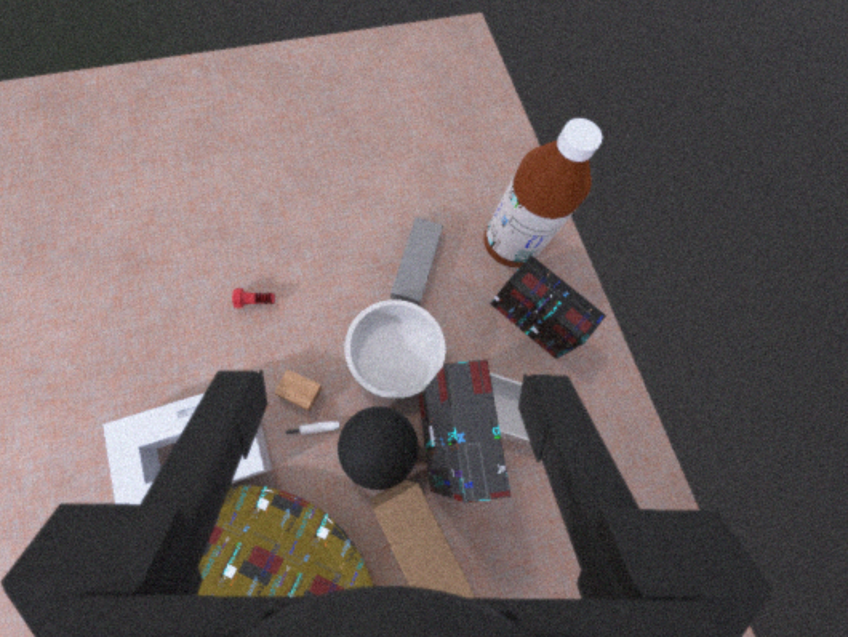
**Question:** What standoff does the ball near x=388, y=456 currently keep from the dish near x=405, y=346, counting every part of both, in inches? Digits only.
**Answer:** 0.4

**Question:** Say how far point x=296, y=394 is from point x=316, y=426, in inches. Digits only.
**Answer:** 1.4

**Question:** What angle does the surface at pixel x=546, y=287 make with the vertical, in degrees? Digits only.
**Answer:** 90

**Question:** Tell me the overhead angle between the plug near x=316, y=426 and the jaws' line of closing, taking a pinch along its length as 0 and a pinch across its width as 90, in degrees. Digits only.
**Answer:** 9

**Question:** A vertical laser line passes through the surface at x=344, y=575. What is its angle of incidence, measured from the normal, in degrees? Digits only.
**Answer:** 22

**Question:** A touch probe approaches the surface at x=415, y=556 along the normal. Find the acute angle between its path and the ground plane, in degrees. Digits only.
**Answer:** 90

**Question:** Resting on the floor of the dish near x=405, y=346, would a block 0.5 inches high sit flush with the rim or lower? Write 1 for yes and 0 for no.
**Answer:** 1

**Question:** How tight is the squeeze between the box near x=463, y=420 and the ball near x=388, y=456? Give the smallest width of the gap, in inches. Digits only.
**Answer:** 0.4

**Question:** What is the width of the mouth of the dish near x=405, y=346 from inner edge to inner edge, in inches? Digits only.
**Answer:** 3.4

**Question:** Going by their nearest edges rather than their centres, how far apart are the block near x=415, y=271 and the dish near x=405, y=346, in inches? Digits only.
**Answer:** 0.4

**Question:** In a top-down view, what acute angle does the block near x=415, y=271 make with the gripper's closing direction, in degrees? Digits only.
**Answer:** 74

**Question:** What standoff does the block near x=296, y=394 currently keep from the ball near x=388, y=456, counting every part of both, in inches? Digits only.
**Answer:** 1.6

